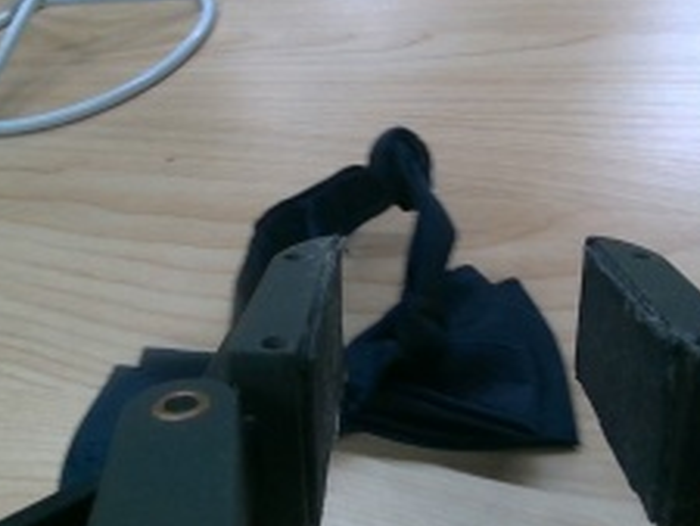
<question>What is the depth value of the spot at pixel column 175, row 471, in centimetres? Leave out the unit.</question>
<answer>6.2</answer>
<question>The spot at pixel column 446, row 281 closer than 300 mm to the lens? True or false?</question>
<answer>true</answer>
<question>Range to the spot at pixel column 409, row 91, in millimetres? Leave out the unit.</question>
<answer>249</answer>
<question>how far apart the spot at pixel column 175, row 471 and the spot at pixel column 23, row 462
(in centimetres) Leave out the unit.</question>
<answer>13.5</answer>
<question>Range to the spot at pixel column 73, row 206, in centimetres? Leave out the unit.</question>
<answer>24.5</answer>
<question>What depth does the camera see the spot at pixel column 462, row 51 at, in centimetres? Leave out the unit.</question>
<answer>26.1</answer>
